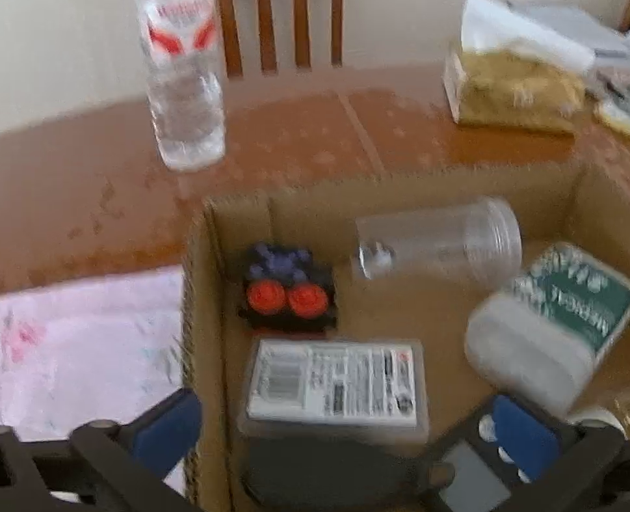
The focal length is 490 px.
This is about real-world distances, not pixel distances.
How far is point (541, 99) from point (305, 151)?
23.3 cm

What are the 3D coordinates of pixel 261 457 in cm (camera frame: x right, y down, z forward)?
(-2.4, 8.7, 19.6)

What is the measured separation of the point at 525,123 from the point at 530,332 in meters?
0.31

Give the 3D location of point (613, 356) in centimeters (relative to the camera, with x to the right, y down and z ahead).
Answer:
(16.7, 5.5, 23.1)

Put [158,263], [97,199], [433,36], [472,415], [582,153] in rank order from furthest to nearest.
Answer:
[433,36], [582,153], [97,199], [158,263], [472,415]

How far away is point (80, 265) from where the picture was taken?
32.8 centimetres

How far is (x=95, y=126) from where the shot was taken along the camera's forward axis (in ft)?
1.56

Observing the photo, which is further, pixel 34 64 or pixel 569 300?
pixel 34 64

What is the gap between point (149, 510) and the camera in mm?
64

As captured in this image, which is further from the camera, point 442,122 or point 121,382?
point 442,122

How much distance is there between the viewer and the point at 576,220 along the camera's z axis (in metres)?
0.30

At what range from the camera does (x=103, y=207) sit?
374 millimetres

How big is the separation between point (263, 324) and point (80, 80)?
3.574ft

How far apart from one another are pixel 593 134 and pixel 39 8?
3.753 feet

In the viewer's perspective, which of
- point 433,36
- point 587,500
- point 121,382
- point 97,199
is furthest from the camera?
point 433,36

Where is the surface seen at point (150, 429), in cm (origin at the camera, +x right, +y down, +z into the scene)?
(-4.1, 4.2, 10.9)

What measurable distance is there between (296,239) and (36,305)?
0.19 m

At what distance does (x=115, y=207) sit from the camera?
0.37 meters

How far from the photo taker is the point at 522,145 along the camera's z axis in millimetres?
420

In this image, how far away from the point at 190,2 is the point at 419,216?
0.23m

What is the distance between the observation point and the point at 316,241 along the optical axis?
0.28 meters

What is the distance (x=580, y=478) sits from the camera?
0.07 m
